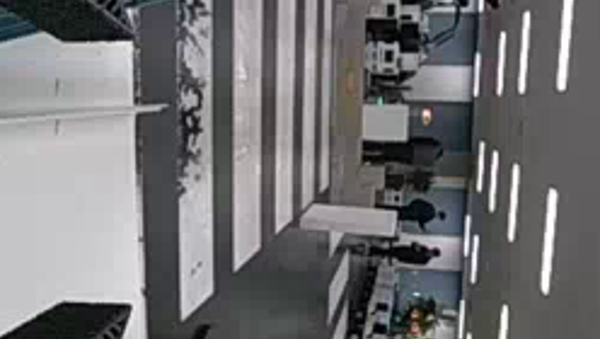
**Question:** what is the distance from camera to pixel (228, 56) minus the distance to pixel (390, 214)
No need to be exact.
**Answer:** -7 ft.

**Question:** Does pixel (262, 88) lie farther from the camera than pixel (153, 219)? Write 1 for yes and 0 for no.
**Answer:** 1

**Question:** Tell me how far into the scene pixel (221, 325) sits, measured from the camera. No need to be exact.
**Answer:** 10 ft.

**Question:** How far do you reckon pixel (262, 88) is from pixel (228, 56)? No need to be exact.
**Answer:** 2 ft.

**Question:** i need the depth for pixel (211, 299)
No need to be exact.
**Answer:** 10 ft.

